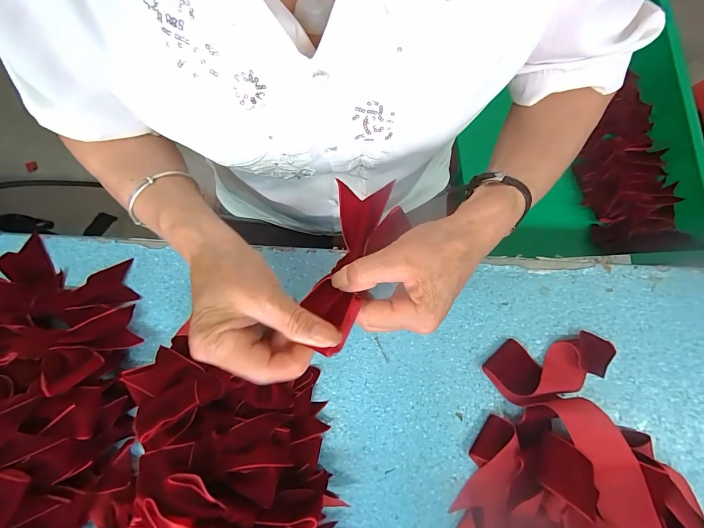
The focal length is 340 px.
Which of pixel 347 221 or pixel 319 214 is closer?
pixel 347 221

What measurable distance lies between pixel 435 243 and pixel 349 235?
68 millimetres

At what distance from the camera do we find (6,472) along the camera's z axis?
235mm

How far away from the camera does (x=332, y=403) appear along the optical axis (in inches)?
12.14

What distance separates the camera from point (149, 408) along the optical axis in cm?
27.4

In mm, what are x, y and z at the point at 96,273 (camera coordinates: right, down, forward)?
(-247, 9, 327)

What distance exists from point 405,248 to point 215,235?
0.424ft

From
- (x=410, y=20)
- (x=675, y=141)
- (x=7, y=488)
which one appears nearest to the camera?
(x=410, y=20)

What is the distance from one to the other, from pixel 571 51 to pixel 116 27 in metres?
0.285

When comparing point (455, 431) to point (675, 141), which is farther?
point (675, 141)

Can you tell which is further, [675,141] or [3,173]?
[3,173]

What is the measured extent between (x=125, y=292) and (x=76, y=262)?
0.206 ft

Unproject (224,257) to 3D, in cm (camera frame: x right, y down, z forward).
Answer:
(-8.3, -0.4, 22.0)

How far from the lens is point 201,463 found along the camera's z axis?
0.840 ft

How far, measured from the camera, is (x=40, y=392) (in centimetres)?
26.6

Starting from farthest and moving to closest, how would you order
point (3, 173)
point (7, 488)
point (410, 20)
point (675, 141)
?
point (3, 173)
point (675, 141)
point (7, 488)
point (410, 20)

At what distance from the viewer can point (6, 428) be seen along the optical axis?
0.811 ft

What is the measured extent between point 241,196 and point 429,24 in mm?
312

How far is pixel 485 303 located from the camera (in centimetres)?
32.1

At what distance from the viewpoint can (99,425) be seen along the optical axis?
27.6 cm

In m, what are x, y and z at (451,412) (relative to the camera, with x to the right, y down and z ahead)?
(0.090, 0.135, 0.307)

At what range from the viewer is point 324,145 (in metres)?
0.254

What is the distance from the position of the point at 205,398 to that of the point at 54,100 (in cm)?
25.0
